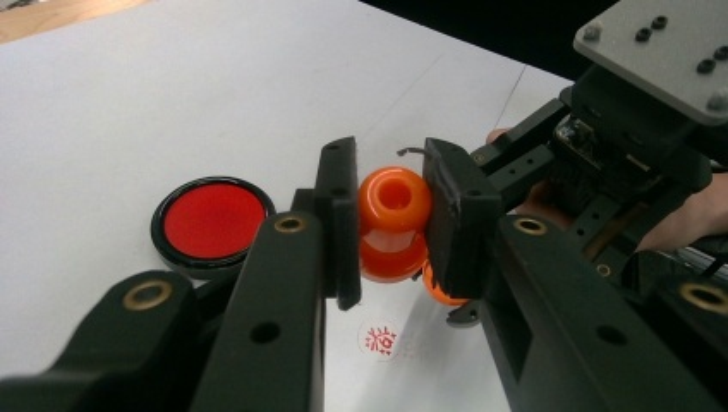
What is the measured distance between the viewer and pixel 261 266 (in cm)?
6.2

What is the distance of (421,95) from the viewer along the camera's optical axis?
37.0 cm

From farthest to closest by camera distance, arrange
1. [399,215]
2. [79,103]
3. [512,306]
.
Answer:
1. [79,103]
2. [399,215]
3. [512,306]

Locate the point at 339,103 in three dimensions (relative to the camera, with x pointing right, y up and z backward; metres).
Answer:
(-0.023, 0.092, -0.336)

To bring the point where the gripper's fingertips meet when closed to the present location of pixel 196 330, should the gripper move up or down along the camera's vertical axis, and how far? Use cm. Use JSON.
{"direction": "down", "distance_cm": 2.5}

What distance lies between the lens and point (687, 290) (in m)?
0.059

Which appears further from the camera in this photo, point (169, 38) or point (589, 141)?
point (169, 38)

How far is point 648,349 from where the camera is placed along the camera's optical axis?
0.156ft

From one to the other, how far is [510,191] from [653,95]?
2.89 inches

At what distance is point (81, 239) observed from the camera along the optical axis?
0.207 m

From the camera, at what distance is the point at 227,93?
31.8 cm

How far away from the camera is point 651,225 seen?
0.512 feet

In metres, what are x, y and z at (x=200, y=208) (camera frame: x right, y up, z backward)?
(-0.097, -0.001, -0.220)

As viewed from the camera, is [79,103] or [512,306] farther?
[79,103]

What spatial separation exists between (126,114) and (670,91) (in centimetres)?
32.2

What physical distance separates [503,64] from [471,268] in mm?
434

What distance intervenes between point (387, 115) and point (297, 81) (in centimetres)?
9.1

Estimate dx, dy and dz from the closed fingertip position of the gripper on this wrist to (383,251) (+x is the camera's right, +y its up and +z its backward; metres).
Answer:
(0.001, -0.017, 0.005)

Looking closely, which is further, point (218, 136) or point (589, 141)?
point (218, 136)

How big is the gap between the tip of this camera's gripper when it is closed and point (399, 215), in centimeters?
1.4

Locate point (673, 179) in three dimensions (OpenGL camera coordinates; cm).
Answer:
(13.1, 1.1, -15.6)

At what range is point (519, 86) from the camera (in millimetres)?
415

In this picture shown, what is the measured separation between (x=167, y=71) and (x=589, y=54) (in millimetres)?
324

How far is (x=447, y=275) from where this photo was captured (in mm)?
85

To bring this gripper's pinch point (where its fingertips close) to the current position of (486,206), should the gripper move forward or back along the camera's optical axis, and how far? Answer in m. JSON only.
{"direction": "back", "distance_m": 0.029}

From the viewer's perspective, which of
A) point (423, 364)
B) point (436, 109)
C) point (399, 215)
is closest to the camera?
point (399, 215)

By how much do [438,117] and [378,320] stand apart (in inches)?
8.45
